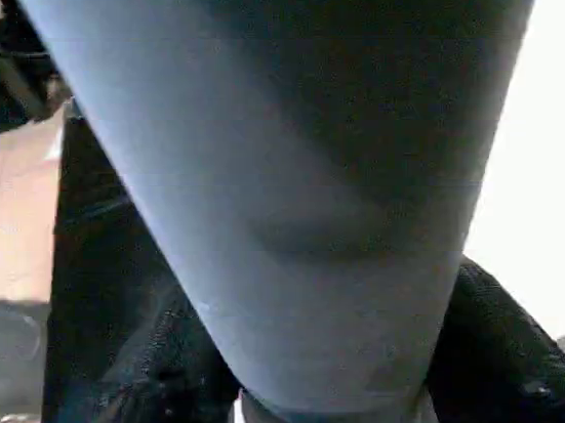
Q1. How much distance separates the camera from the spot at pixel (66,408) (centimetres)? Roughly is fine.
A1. Depth: 18 centimetres.

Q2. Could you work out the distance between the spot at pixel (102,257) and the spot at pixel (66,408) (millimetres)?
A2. The distance is about 81 millimetres.

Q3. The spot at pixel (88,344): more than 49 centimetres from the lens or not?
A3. No

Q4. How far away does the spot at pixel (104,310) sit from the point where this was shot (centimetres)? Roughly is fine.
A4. Approximately 21 centimetres.

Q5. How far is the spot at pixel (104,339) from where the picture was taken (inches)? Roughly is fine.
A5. I'd estimate 8 inches.

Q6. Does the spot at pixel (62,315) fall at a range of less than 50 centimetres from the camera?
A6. Yes

